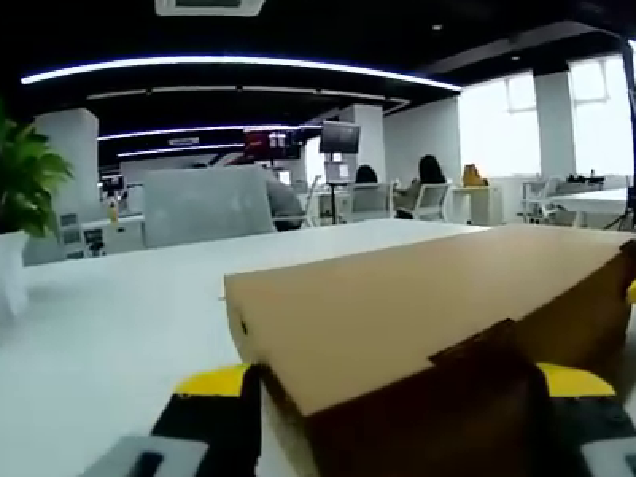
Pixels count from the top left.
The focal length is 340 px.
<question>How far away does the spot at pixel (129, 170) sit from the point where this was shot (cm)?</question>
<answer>approximately 548.3 cm</answer>
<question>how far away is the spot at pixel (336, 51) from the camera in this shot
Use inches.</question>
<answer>approximately 158.7 in</answer>
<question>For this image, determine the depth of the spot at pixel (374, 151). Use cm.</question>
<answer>approximately 595.1 cm</answer>
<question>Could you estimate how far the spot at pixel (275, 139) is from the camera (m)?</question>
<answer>approximately 3.510 m</answer>
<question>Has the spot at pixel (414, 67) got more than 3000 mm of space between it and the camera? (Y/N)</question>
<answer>Y</answer>
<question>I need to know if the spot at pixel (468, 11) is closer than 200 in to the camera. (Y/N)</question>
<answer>Y</answer>
